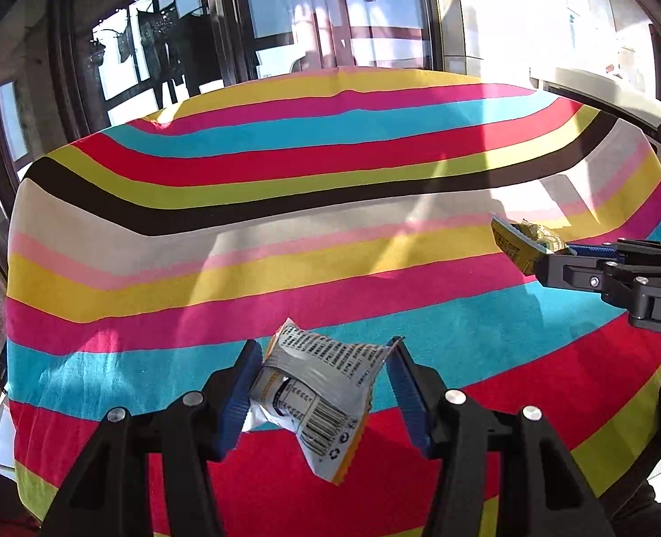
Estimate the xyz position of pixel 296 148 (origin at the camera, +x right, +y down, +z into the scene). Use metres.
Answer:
(-0.051, -0.186, 0.397)

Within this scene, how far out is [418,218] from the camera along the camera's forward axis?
272 millimetres

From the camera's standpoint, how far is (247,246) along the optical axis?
26.4 cm

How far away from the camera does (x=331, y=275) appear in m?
0.22

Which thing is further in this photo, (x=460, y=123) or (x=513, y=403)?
(x=460, y=123)

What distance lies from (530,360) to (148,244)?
391 millimetres

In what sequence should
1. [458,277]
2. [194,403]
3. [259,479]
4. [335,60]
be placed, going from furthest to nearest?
[335,60] > [458,277] > [259,479] > [194,403]

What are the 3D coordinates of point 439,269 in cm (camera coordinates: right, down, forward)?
(8.7, 0.0, 20.9)

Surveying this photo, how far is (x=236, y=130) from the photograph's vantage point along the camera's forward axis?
15.44 inches

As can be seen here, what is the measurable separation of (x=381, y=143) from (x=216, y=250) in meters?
0.30

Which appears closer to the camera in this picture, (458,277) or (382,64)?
(458,277)

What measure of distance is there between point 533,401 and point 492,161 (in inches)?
14.57

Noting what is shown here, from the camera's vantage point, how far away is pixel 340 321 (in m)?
0.18

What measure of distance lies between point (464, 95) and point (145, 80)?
85.57 inches

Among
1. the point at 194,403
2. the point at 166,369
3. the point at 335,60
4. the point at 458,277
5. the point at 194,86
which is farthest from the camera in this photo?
the point at 194,86

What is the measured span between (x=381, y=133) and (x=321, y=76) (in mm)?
154

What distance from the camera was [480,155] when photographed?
14.43 inches

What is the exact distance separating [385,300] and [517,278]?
0.12 meters

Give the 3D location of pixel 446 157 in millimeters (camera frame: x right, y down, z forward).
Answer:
(181, -173, 379)

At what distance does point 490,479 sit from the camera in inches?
3.45

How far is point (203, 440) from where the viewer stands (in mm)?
61

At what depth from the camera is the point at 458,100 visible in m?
0.41

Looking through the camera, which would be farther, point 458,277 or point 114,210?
point 114,210
